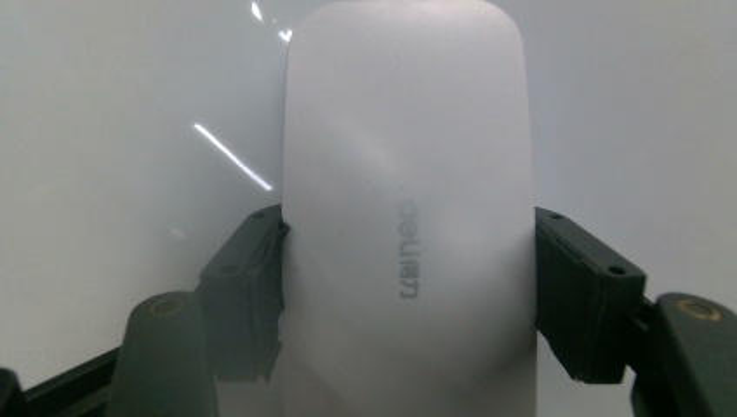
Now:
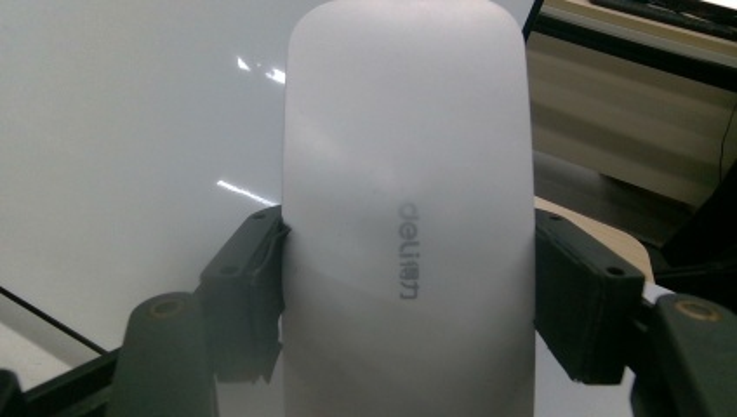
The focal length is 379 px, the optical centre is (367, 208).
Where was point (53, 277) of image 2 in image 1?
[55, 348]
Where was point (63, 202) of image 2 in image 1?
[103, 243]
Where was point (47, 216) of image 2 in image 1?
[72, 255]
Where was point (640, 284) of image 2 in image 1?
on the gripper
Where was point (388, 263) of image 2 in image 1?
moved
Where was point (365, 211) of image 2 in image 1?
moved
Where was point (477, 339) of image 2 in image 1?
moved
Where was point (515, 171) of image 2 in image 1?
moved
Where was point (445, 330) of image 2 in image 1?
moved
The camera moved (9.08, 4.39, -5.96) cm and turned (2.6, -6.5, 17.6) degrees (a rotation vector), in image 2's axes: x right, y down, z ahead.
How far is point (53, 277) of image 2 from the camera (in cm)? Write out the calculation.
Same point in image 1: (55, 348)
Lens distortion: small
Corrected for the turn = (55, 348) rotated by (-2.6, 6.5, -17.6) degrees = (169, 434)
Shift in y = 434 - 277 = 157 px
Pixels from centre = 434 - 208 = 226 px
Depth = (focal length * move down - pixels from centre * move ahead) / shift = (379 * 4.39 - 226 * (-5.96)) / 157 = (1663.81 - (-1346.96)) / 157 = 3010.77 / 157 = 19.2 cm
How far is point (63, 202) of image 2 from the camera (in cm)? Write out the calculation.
Same point in image 1: (103, 243)
Lens distortion: small
Corrected for the turn = (103, 243) rotated by (-2.6, 6.5, -17.6) degrees = (183, 325)
Shift in y = 325 - 202 = 123 px
Pixels from centre = 325 - 208 = 117 px
Depth = (focal length * move down - pixels from centre * move ahead) / shift = (379 * 4.39 - 117 * (-5.96)) / 123 = (1663.81 - (-697.32)) / 123 = 2361.13 / 123 = 19.2 cm
